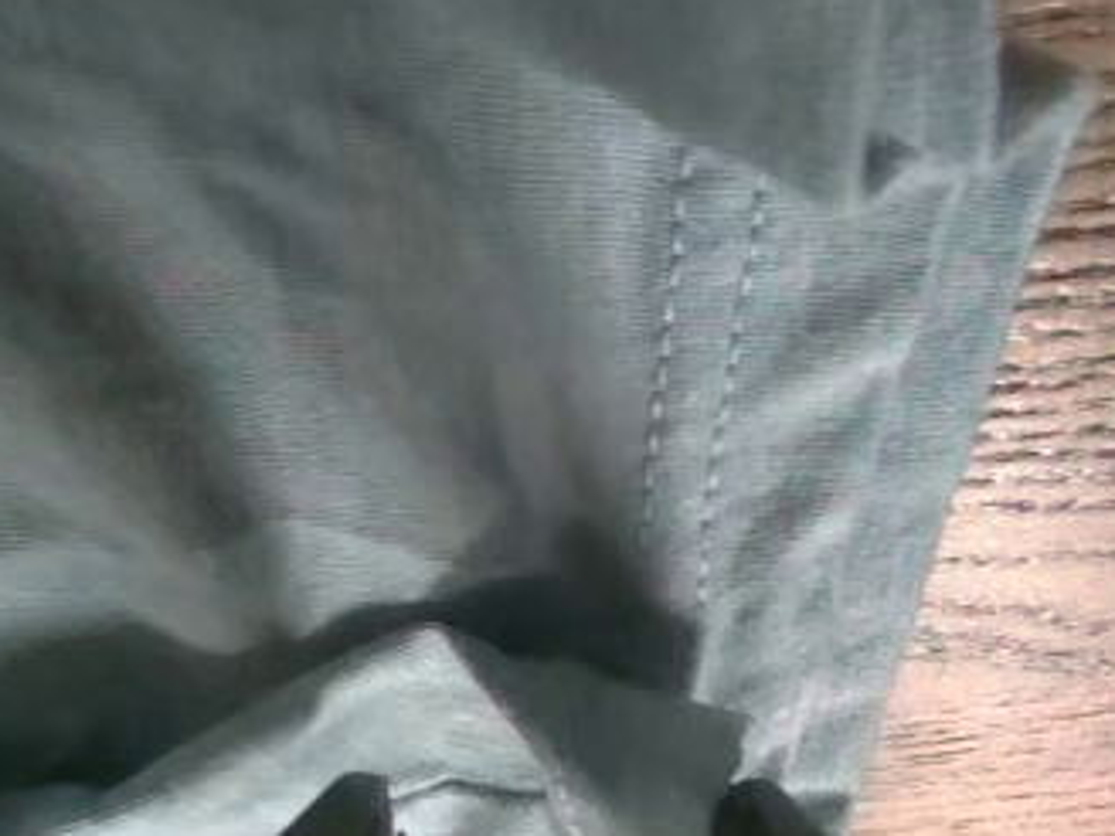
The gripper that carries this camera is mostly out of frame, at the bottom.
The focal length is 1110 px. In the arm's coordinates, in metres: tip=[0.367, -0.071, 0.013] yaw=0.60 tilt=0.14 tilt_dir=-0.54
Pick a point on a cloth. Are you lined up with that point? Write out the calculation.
Cloth: pixel (246, 273)
Going straight down, the gripper lands at: (542, 737)
Error right in the picture: about -0.023 m
Error up in the picture: about 0.044 m
Picture right, in the arm's axes = (cos(yaw), sin(yaw)) = (cos(0.60), sin(0.60)) = (0.825, 0.565)
Picture up, in the arm's axes = (-sin(yaw), cos(yaw)) = (-0.565, 0.825)
Move = error right * picture right + error up * picture up = -0.023 * (0.825, 0.565) + 0.044 * (-0.565, 0.825) = (-0.044, 0.023) m
Target = tip + move = (0.367, -0.071) + (-0.044, 0.023) = (0.323, -0.048) m
Length of the move = sqrt((-0.044)^2 + 0.023^2) = 0.050 m
Lined up (within 0.02 m)? 0.050 >= 0.02, so no
